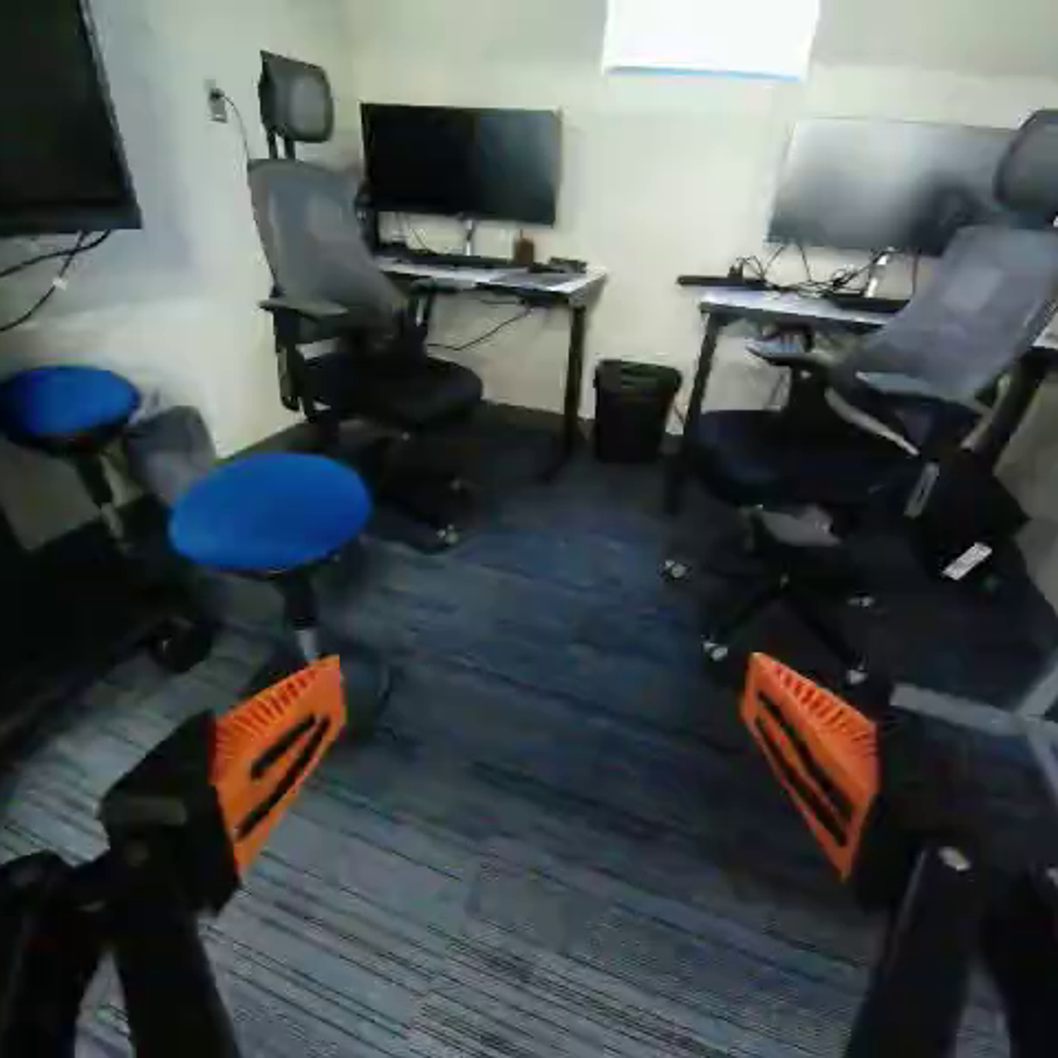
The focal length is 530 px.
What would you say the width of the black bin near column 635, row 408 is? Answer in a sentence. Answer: That'd be about 0.33 meters.
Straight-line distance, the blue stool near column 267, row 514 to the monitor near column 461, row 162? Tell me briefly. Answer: Around 1.91 meters.
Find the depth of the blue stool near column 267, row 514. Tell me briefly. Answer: 0.90 meters or so.
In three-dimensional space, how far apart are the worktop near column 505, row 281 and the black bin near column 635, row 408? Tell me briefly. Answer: ~0.77 meters
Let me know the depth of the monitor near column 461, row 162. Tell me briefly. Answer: Approximately 2.08 meters.
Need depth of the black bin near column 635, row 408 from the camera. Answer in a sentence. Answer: The black bin near column 635, row 408 sits about 2.33 meters away.
